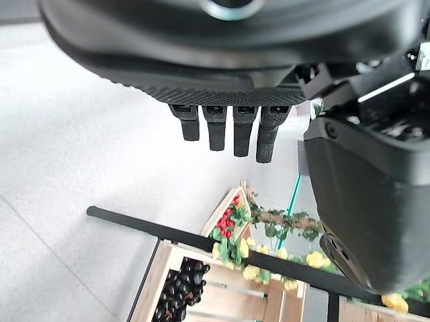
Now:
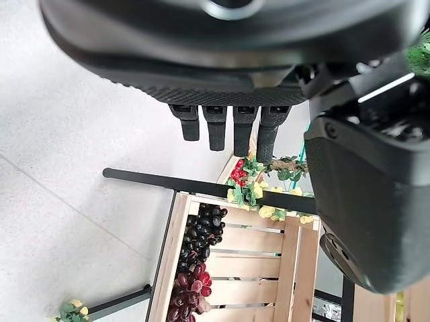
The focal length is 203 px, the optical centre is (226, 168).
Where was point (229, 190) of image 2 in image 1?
[215, 244]
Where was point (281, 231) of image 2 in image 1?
[264, 296]
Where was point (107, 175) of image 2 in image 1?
[90, 213]
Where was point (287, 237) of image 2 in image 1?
[270, 302]
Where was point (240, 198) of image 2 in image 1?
[226, 255]
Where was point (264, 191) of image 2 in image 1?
[250, 250]
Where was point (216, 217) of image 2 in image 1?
[198, 273]
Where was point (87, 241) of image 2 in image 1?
[52, 286]
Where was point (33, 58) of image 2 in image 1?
[49, 97]
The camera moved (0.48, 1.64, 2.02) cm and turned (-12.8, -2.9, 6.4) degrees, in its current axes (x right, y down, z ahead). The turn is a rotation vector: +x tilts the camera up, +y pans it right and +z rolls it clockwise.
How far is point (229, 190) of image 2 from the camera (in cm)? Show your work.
In image 1: (215, 244)
Lens distortion: small
With the camera's turn undone = (215, 244) rotated by (12.8, 2.9, -6.4) degrees = (231, 196)
Shift in y = 196 − 190 = 6 px, too small to triangulate
Depth ≈ 39.1 cm
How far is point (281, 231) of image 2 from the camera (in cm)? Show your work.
In image 1: (264, 296)
Lens distortion: small
With the camera's turn undone = (264, 296) rotated by (12.8, 2.9, -6.4) degrees = (281, 236)
Shift in y = 236 − 231 = 5 px, too small to triangulate
Depth ≈ 57.9 cm
